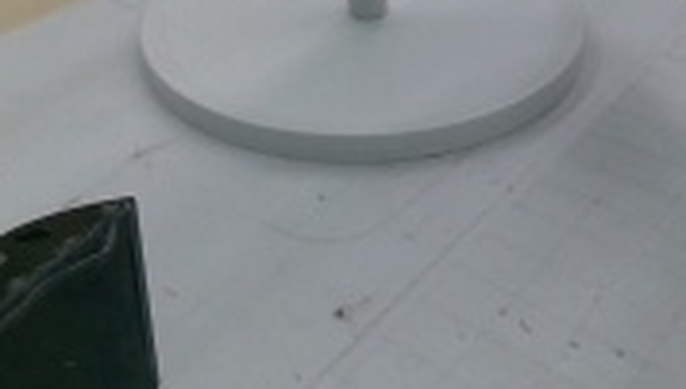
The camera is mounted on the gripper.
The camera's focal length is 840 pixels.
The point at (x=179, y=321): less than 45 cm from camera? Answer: yes
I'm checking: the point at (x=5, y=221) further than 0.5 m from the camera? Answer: no
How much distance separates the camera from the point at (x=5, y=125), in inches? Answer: 14.5 in
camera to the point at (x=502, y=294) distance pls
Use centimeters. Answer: 27.7 cm
